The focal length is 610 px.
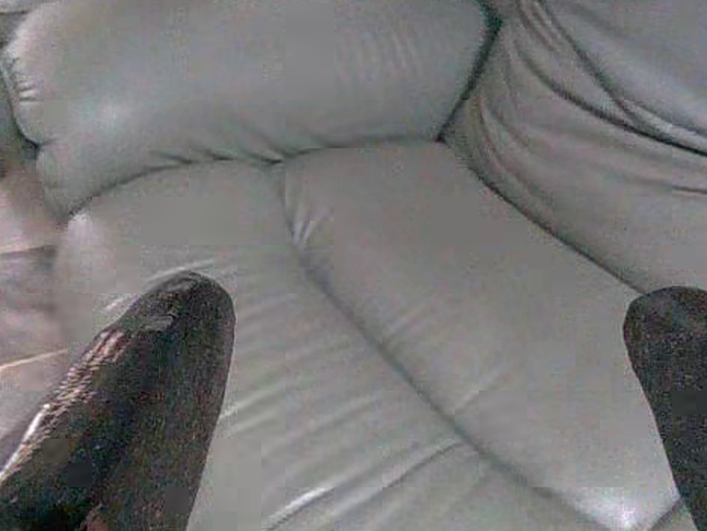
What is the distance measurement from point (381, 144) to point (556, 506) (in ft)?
1.72

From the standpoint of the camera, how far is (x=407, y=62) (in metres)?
0.81

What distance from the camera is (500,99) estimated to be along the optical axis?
773 mm

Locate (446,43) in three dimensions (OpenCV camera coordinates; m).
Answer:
(0.128, -0.304, 0.841)

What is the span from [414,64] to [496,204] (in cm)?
22.6

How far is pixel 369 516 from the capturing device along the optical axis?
41.5cm

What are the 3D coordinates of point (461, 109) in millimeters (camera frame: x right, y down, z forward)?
(152, -218, 860)

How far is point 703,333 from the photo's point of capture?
7.8cm

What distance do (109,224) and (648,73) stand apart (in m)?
0.57

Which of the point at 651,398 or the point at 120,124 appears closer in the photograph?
the point at 651,398

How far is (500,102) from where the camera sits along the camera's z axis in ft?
2.53

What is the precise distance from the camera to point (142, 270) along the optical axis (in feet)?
1.92

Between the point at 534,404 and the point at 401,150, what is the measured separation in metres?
0.42

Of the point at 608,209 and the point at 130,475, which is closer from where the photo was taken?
the point at 130,475

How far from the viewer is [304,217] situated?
0.69m

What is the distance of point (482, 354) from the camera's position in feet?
1.80

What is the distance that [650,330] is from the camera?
93 millimetres

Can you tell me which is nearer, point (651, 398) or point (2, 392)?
point (651, 398)

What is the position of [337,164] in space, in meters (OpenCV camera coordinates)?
(-0.018, -0.126, 0.771)

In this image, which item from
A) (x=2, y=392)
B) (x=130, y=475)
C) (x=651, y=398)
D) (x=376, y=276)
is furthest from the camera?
(x=2, y=392)

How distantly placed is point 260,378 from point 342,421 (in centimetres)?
7.5

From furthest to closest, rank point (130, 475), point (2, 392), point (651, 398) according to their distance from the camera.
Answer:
point (2, 392) > point (651, 398) > point (130, 475)

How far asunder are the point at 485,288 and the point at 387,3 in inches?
17.34
